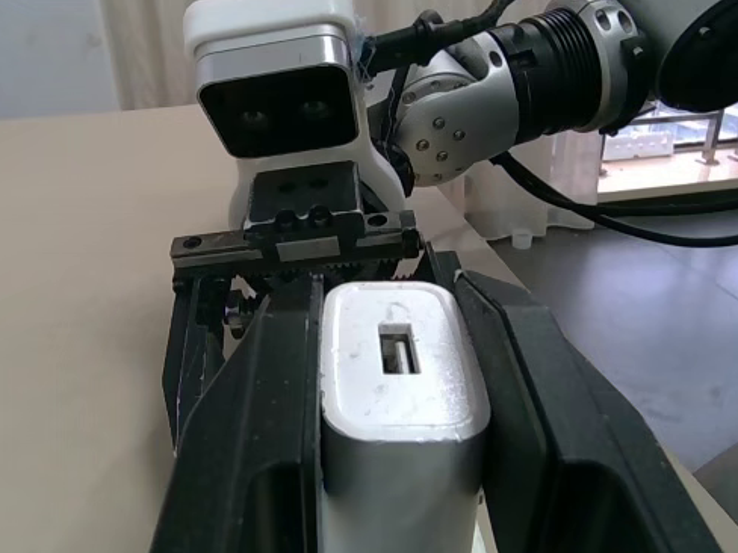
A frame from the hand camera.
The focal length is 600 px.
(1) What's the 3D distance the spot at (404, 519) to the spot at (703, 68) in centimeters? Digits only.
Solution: 25.1
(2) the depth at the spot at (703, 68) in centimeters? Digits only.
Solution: 25.4
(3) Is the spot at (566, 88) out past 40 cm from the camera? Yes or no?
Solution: no
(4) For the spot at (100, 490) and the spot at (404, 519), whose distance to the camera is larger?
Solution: spot at (100, 490)
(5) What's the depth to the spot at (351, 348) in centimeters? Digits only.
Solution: 8.5
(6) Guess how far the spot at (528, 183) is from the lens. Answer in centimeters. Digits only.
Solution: 33.3
